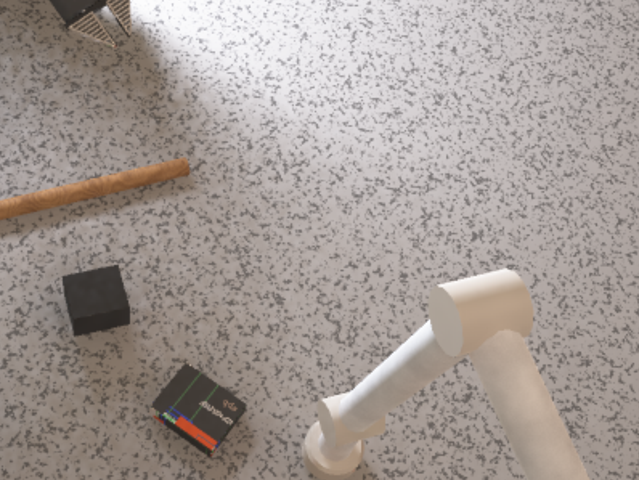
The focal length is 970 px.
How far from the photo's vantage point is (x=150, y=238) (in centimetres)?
126.4

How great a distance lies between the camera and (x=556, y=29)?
159.8 centimetres

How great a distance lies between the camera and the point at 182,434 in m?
1.125

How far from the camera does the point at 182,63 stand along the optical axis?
4.676 feet

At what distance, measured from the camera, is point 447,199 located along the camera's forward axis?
4.532 ft

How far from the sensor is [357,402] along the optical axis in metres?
0.959

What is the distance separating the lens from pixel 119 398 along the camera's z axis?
1145 millimetres
